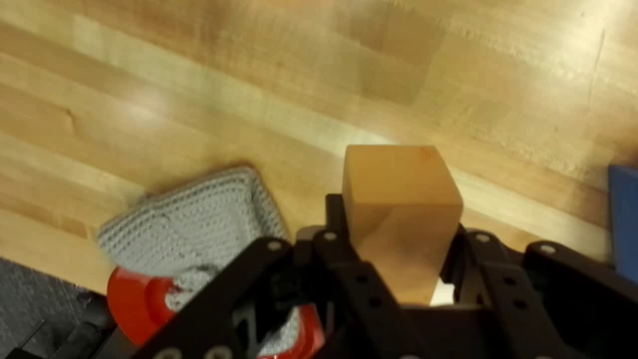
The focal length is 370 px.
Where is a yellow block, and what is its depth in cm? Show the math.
Pixel: (405, 199)
Edges: (347, 223), (458, 226)
Apparent size = √((458 − 347)² + (226 − 223)²) = 111 px
Actual size ≈ 3.7 cm
Depth = focal length × actual size ÷ apparent size = 370 × 3.7 ÷ 111 = 12.3 cm
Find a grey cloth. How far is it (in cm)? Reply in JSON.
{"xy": [192, 226], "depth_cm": 27.4}
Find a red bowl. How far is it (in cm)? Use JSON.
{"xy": [125, 304], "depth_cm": 36.3}
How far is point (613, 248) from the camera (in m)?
0.253
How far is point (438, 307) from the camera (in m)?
0.096
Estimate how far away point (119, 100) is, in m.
0.268
